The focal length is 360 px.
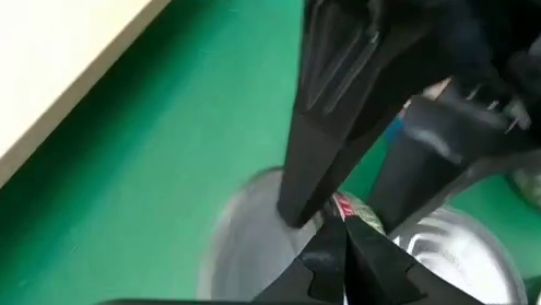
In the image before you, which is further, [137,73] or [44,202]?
[137,73]

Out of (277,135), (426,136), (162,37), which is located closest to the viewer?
(426,136)

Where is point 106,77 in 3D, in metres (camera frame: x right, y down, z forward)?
(-0.104, -0.048, 0.238)

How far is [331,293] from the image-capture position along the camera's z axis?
0.060 meters

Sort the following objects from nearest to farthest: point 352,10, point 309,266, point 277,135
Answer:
point 309,266
point 352,10
point 277,135

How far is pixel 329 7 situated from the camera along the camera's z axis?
0.363ft

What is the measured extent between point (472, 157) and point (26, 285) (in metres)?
0.204

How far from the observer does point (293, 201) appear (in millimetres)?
115

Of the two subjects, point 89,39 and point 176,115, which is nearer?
point 89,39

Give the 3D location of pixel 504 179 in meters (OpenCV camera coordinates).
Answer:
(0.158, 0.018, 0.224)

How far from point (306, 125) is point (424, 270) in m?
0.057

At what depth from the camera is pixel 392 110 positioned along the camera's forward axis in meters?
0.097

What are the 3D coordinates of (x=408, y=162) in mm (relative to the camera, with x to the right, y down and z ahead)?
(59, 4, 147)

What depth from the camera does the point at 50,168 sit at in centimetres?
20.2

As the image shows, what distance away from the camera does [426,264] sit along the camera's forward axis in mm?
162

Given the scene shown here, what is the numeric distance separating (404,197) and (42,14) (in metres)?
0.204

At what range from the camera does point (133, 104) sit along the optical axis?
0.229 m

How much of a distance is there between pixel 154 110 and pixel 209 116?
0.033m

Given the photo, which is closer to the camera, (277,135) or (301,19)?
(277,135)

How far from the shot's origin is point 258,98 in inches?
9.47

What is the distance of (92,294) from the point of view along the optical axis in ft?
0.560

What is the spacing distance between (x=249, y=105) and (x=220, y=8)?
96 millimetres

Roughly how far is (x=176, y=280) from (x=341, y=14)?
0.468 ft
